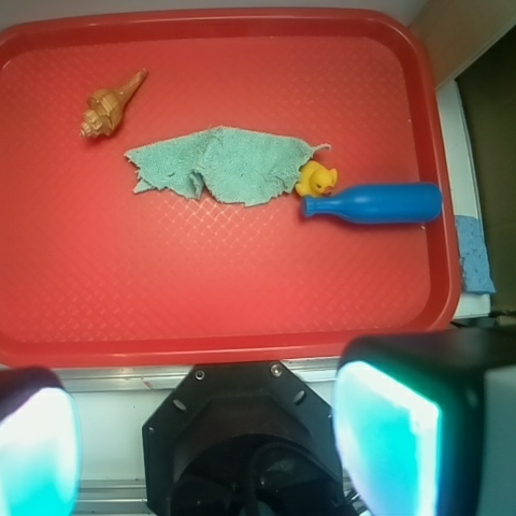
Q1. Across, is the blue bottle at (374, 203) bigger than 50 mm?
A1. no

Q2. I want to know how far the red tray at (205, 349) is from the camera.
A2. 279 mm

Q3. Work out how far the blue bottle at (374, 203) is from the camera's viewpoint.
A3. 282 mm

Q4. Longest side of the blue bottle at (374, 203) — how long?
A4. 118 mm

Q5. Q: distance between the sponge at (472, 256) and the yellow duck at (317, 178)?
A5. 150 mm

